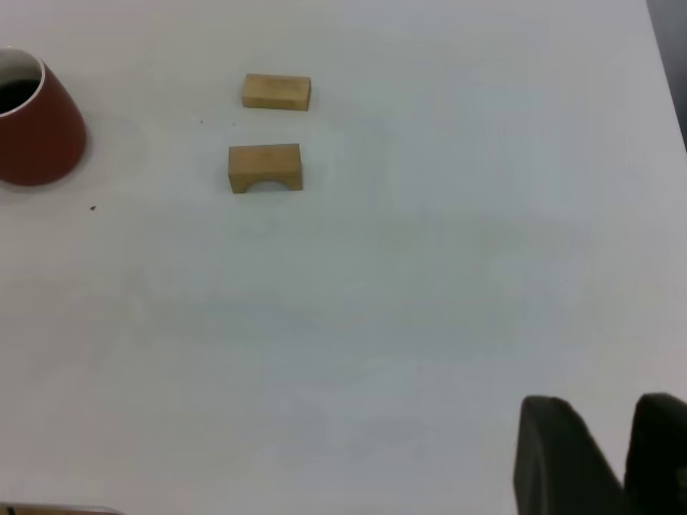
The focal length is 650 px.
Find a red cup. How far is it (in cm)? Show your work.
Position in the image: (38, 133)
Opposite edges: (44, 62), (44, 185)
Size in pixels = 185 - 62 = 123 px
Actual size ≈ 10.1 cm
Distance = focal length * actual size / size in pixels = 650 * 10.1 / 123 = 53.4 cm
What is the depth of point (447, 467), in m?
0.45
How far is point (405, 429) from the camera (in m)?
0.47
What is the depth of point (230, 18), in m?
0.67
